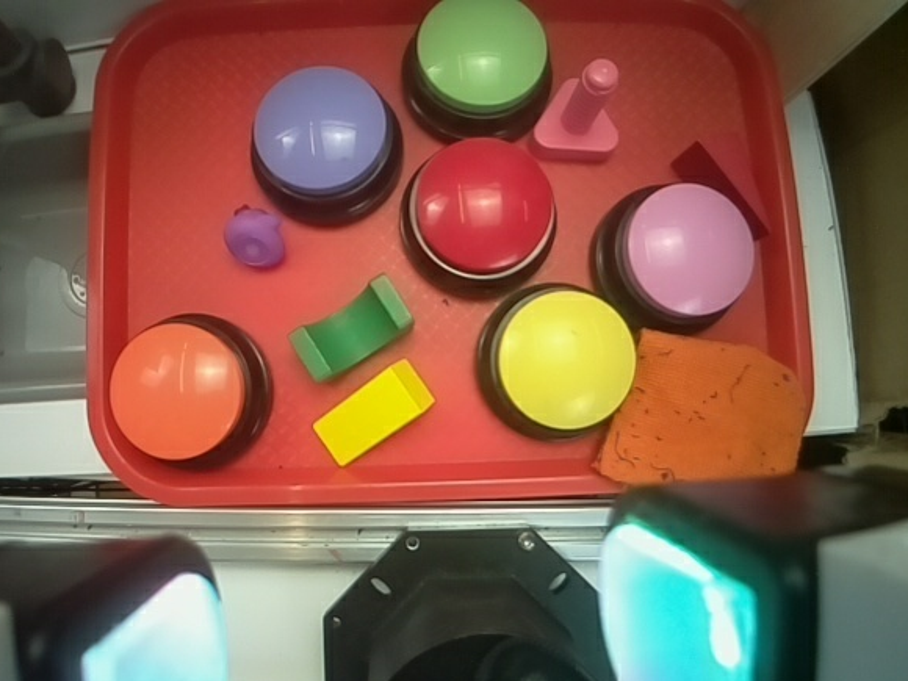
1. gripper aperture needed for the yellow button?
2.8 inches
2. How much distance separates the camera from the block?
10.8 inches
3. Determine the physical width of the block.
1.1 inches
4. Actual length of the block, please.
2.5 inches
